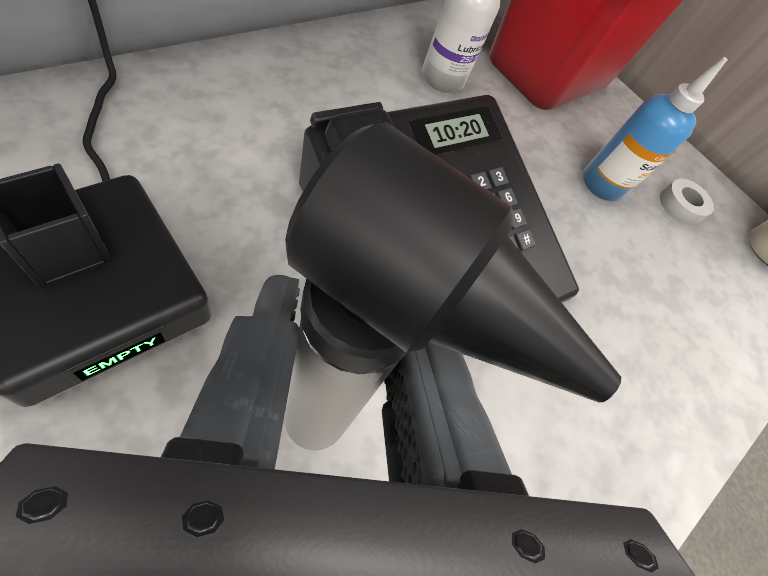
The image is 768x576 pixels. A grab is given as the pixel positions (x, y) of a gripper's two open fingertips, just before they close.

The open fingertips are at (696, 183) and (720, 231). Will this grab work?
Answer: No

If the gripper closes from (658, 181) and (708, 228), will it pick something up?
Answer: Yes

